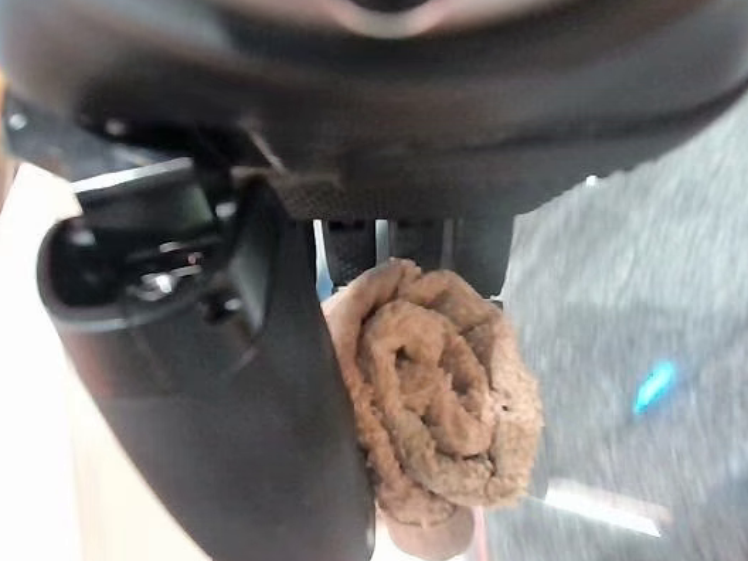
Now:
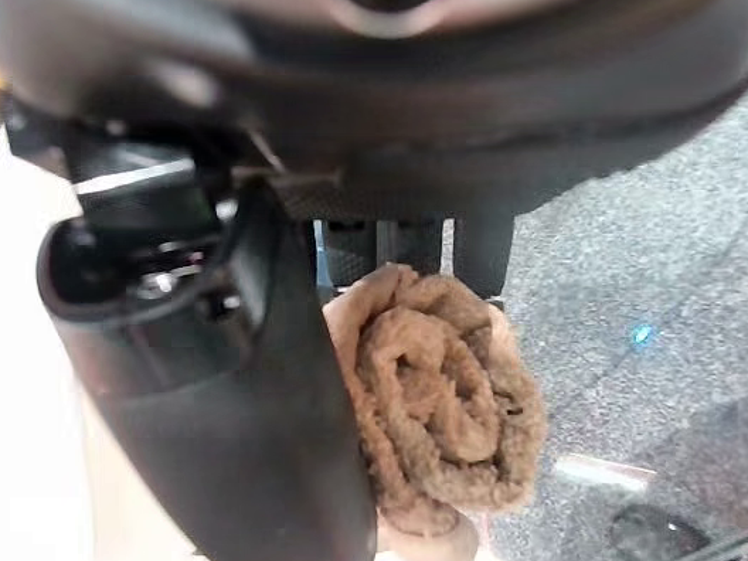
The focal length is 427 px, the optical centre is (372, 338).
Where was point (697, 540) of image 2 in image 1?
out of view
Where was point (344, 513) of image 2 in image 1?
moved
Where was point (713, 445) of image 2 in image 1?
[730, 516]
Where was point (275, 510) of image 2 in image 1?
on the gripper
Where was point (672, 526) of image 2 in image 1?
out of view
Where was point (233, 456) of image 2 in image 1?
on the gripper
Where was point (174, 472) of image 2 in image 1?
on the gripper
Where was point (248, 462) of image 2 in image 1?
on the gripper
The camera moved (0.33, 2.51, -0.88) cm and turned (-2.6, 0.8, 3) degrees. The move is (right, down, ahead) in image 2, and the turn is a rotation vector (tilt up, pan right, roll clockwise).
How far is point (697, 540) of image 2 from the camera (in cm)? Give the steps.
Match in image 1: out of view, so can't triangulate
Estimated depth ≈ 40.4 cm
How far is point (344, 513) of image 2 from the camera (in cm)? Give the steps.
Match in image 1: it moved, so can't triangulate
Estimated depth ≈ 8.6 cm
